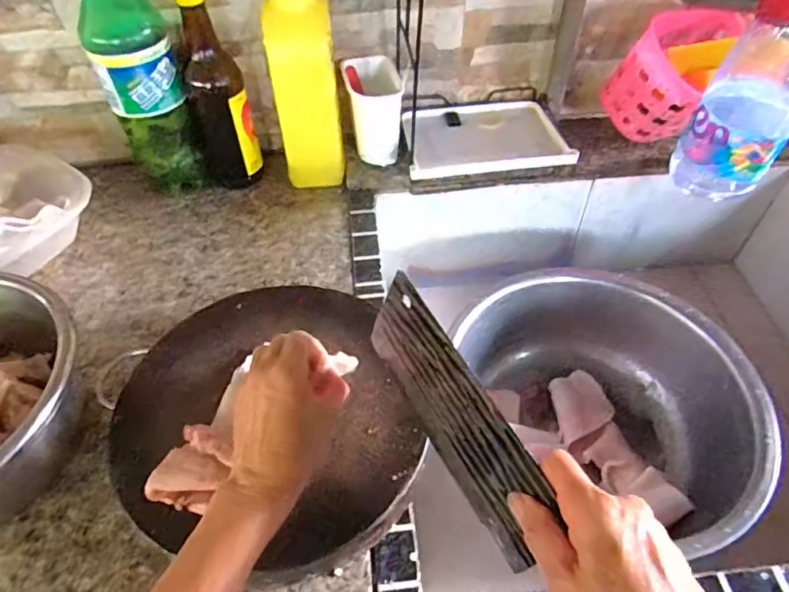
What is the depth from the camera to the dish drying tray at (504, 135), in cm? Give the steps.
Edges: (409, 169), (579, 151)
Physical size across the view ≈ 21.1 cm
Size in pixels = √((579 - 409)² + (169 - 151)²) = 171 px
Focal length ≈ 540 px
Depth = focal length × physical size / size in pixels = 540 × 21.1 / 171 = 66.6 cm
